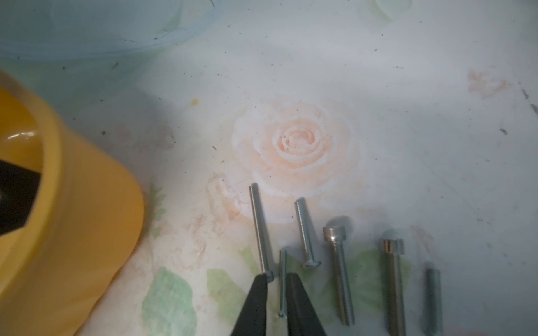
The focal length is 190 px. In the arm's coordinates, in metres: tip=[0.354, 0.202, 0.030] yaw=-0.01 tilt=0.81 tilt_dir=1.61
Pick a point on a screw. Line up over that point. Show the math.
Screw: pixel (303, 218)
Going straight down, the gripper lands at: (274, 276)
Gap right in the image ~ 0.019 m
Gap up in the image ~ 0.031 m
Image right, in the arm's axes = (cos(yaw), sin(yaw)) = (cos(-0.01), sin(-0.01)) = (1.000, -0.010)
Image up, in the arm's axes = (-sin(yaw), cos(yaw)) = (0.010, 1.000)
Move = gap right * image right + gap up * image up = 0.019 * (1.000, -0.010) + 0.031 * (0.010, 1.000) = (0.019, 0.031) m
Target = tip + move = (0.354, 0.202) + (0.019, 0.031) = (0.373, 0.233) m
Length of the move = sqrt(0.019**2 + 0.031**2) = 0.036 m
Lined up already (within 0.02 m)? 0.036 >= 0.02, so no
